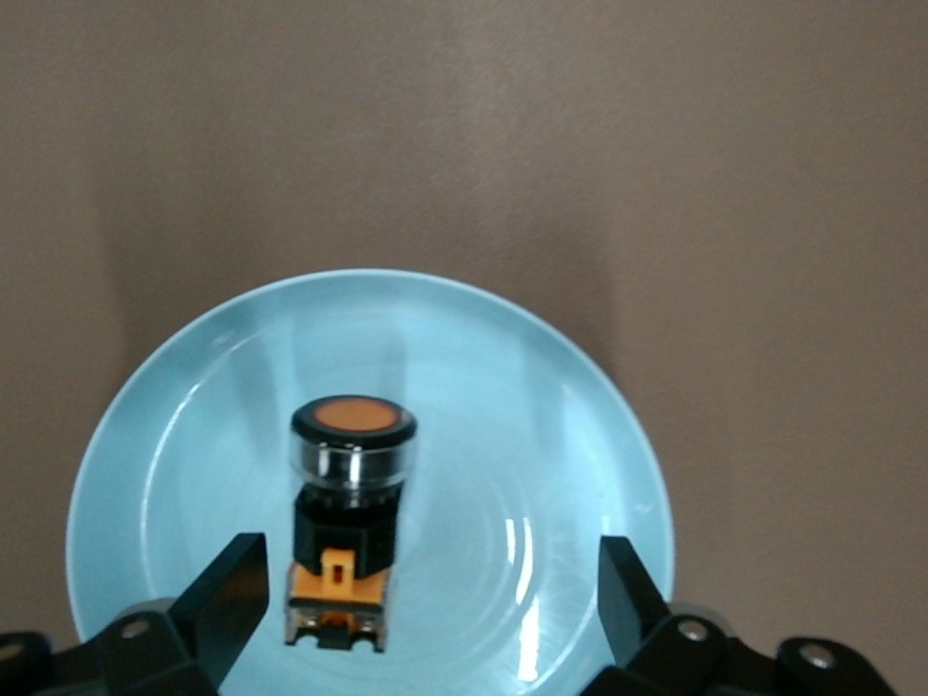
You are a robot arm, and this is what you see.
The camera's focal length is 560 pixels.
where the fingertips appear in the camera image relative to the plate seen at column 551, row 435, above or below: below
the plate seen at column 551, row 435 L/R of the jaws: right
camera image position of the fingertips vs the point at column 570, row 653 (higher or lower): higher
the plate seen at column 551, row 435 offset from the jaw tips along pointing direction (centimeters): 2.3
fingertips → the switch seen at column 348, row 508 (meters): 0.032
